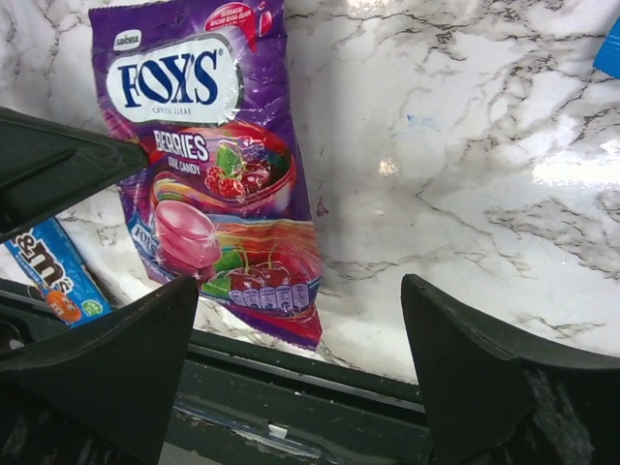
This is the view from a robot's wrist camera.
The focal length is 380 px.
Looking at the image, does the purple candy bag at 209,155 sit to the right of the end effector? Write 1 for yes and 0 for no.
0
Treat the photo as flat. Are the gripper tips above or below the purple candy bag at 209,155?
below
